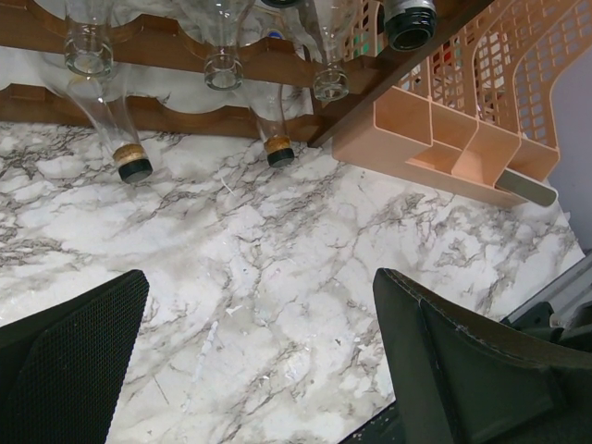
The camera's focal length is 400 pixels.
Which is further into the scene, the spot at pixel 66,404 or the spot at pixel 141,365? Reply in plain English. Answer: The spot at pixel 141,365, by depth.
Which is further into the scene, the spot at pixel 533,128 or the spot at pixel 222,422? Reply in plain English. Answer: The spot at pixel 533,128, by depth.
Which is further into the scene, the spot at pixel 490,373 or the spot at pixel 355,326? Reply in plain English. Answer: The spot at pixel 355,326, by depth.
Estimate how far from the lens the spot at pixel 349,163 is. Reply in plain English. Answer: It's roughly 522 mm from the lens.
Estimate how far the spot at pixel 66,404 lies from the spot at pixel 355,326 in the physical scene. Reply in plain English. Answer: They're about 406 mm apart.
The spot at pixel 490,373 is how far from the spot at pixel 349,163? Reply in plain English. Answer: That's roughly 463 mm.
